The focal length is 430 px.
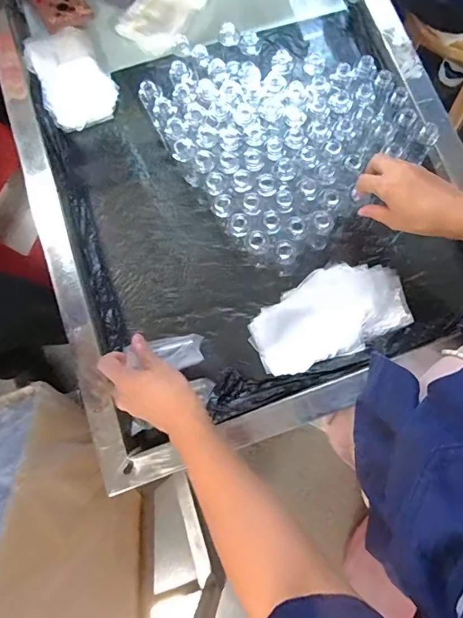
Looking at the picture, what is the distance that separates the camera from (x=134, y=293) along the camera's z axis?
2.083 feet

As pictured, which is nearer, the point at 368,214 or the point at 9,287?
the point at 368,214

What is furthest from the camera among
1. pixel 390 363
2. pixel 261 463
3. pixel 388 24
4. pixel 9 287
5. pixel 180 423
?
pixel 261 463

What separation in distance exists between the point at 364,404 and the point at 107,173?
1.654 feet

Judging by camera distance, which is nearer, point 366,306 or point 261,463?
point 366,306

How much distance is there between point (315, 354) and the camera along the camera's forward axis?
1.901ft

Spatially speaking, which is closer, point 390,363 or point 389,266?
point 390,363

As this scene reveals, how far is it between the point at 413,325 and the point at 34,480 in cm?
53.9

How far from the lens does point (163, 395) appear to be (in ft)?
1.59

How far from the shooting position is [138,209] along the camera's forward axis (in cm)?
65.5

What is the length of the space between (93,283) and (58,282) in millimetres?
45

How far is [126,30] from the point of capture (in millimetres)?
669

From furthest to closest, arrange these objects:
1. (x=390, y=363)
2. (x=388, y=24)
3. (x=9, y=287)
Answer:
(x=9, y=287), (x=388, y=24), (x=390, y=363)

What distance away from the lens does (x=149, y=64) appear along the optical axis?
0.70 m

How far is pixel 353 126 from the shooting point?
0.54 meters

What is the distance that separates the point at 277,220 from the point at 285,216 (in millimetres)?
13

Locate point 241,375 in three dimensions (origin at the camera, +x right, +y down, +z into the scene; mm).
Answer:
(16, 88, 590)

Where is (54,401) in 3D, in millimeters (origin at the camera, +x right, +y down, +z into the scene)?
(-268, 138, 696)

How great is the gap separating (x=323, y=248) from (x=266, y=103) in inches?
8.53

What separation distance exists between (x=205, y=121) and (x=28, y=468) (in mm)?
514

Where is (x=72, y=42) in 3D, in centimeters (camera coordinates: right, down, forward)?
(-25.5, -43.2, 68.0)

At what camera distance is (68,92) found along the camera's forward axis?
2.145ft

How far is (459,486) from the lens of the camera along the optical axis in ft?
0.73
